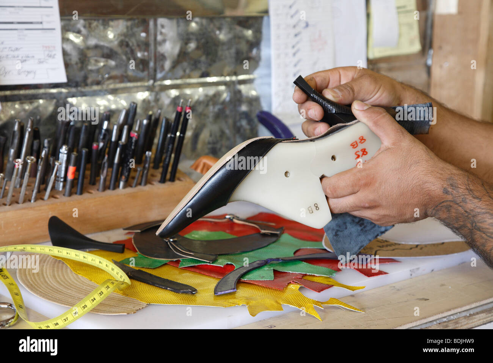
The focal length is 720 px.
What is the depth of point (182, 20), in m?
1.101
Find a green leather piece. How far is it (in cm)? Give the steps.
Position in the image: (264, 254)
Edges: (181, 260), (335, 272)
Apparent span = √((335 - 181)² + (272 - 260)²) = 154 px
True span ≈ 17.9 cm
Depth = focal length · true span / apparent span = 720 · 17.9 / 154 = 83.7 cm
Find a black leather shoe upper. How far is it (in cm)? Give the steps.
Position in the image: (217, 188)
Edges: (162, 237), (273, 138)
Apparent span = √((273 - 162)² + (237 - 138)²) = 149 px
True span ≈ 15.0 cm
Depth = focal length · true span / apparent span = 720 · 15.0 / 149 = 72.5 cm
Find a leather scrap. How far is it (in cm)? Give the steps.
Position in the image: (206, 289)
Edges: (63, 259), (361, 311)
Apparent span = √((361 - 63)² + (311 - 259)²) = 303 px
True span ≈ 31.7 cm
Depth = focal length · true span / apparent span = 720 · 31.7 / 303 = 75.3 cm
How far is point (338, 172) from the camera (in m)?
0.782
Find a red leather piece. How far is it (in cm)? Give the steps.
Position in the image: (272, 284)
Edges: (169, 264), (332, 286)
Apparent span = √((332 - 169)² + (286 - 264)²) = 164 px
True span ≈ 17.9 cm
Depth = focal length · true span / apparent span = 720 · 17.9 / 164 = 78.6 cm
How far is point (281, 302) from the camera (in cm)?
74.1
